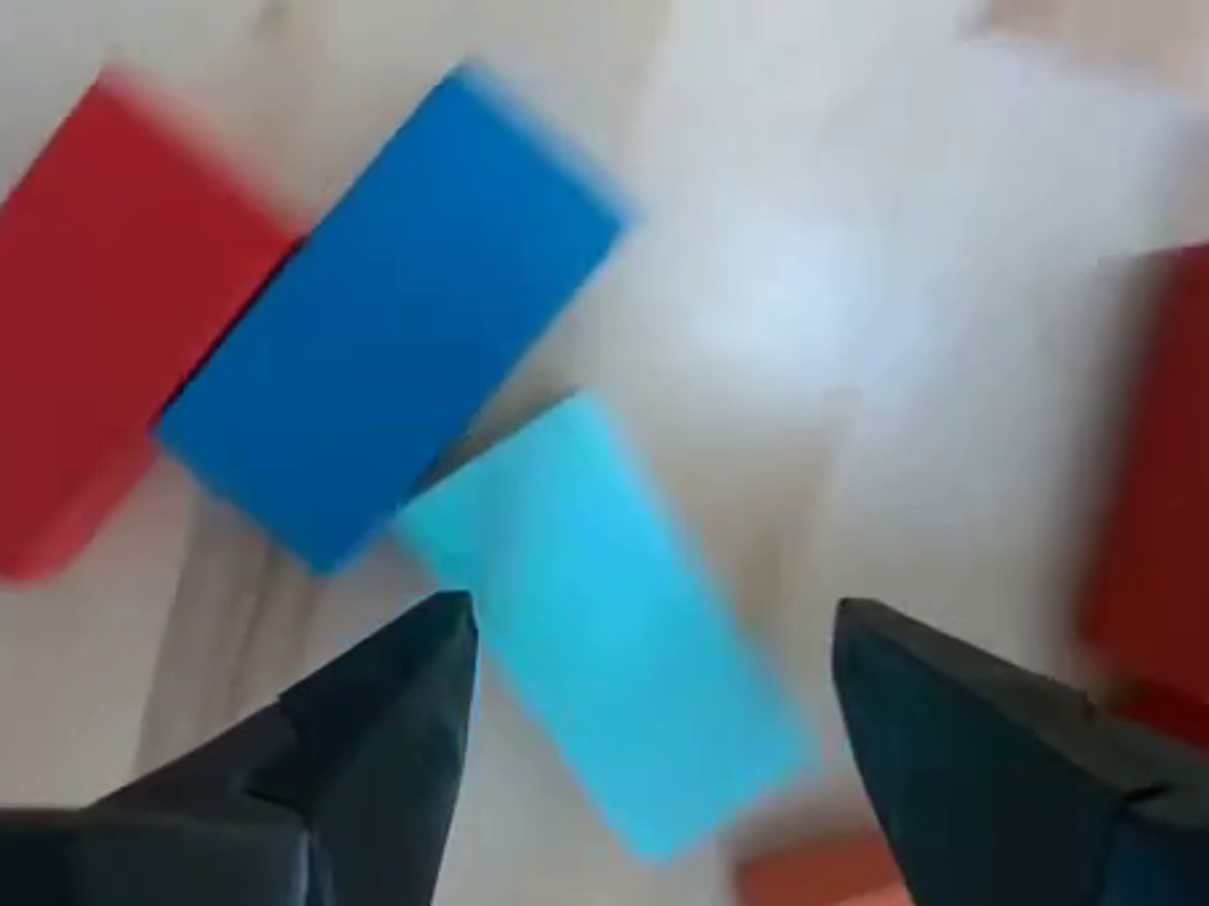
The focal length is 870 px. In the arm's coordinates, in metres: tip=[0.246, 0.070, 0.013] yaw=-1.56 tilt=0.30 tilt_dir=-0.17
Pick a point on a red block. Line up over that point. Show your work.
Red block: at (115, 267)
Where the gripper would land: (653, 620)
Error right in the image: about -0.068 m
Error up in the image: about 0.046 m
Image right, in the arm's axes = (cos(yaw), sin(yaw)) = (cos(-1.56), sin(-1.56)) = (0.011, -1.000)
Image up, in the arm's axes = (-sin(yaw), cos(yaw)) = (1.000, 0.011)
Move = error right * image right + error up * image up = -0.068 * (0.011, -1.000) + 0.046 * (1.000, 0.011) = (0.045, 0.069) m
Target = tip + move = (0.246, 0.070) + (0.045, 0.069) = (0.291, 0.139) m
Length of the move = sqrt(0.045^2 + 0.069^2) = 0.082 m
Lined up before the move (within 0.02 m)? 0.082 >= 0.02, so no
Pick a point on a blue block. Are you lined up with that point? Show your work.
Blue block: at (373, 346)
Where the gripper would land: (653, 620)
Error right in the image: about -0.036 m
Error up in the image: about 0.036 m
Image right, in the arm's axes = (cos(yaw), sin(yaw)) = (cos(-1.56), sin(-1.56)) = (0.011, -1.000)
Image up, in the arm's axes = (-sin(yaw), cos(yaw)) = (1.000, 0.011)
Move = error right * image right + error up * image up = -0.036 * (0.011, -1.000) + 0.036 * (1.000, 0.011) = (0.036, 0.036) m
Target = tip + move = (0.246, 0.070) + (0.036, 0.036) = (0.282, 0.106) m
Length of the move = sqrt(0.036^2 + 0.036^2) = 0.051 m
Lined up (within 0.02 m)? 0.051 >= 0.02, so no
